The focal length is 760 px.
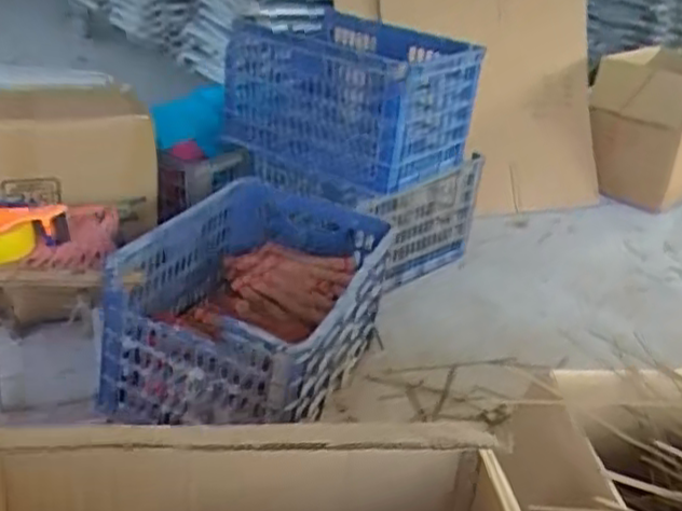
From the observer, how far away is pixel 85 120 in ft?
4.46

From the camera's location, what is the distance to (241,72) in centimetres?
169.4

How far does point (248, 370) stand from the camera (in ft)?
3.55

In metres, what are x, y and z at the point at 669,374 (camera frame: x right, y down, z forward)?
(0.367, 0.133, 0.837)

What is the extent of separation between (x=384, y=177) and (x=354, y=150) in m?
0.08

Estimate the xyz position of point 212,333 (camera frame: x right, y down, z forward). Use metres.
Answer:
(-0.191, 0.116, 1.141)

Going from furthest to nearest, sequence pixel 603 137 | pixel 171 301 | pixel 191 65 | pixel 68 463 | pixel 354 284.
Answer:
1. pixel 191 65
2. pixel 603 137
3. pixel 171 301
4. pixel 354 284
5. pixel 68 463

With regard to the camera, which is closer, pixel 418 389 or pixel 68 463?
pixel 68 463

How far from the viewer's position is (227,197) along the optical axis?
4.489 ft

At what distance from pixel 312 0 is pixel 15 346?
1099 mm

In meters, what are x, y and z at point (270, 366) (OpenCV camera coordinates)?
(-0.097, 0.152, 1.051)

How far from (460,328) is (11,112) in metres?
0.95

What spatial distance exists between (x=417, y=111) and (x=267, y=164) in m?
0.32

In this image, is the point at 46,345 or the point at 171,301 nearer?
the point at 171,301

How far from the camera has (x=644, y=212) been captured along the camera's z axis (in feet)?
7.04

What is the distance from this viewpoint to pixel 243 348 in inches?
41.89

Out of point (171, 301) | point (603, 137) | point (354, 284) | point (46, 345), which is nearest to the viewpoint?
point (354, 284)

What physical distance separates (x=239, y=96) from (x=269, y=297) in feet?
1.85

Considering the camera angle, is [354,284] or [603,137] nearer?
[354,284]

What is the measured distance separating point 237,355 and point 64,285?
1.032ft

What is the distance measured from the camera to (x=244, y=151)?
1675mm

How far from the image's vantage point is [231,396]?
3.646 ft

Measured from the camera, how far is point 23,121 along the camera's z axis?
1.41 meters
